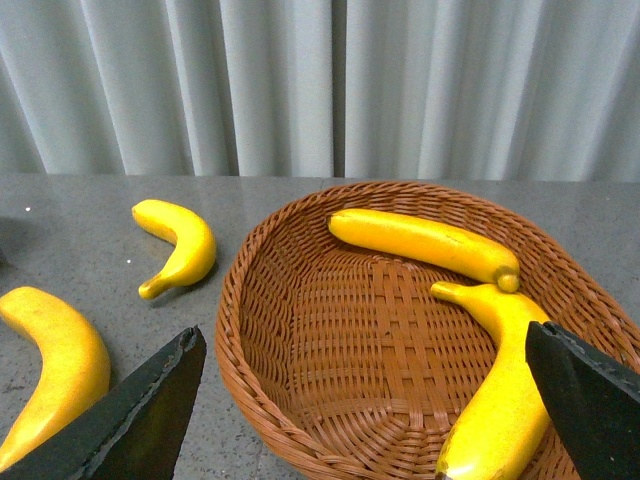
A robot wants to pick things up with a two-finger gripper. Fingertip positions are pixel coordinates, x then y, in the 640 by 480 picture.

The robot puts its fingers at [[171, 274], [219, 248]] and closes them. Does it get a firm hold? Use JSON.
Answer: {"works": false, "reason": "finger_hits_object"}

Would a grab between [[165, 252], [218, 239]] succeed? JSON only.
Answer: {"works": true}

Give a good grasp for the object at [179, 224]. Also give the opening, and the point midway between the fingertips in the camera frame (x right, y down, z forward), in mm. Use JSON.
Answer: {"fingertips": [[162, 252], [220, 240]], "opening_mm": 61, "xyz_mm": [-138, 1, 428]}

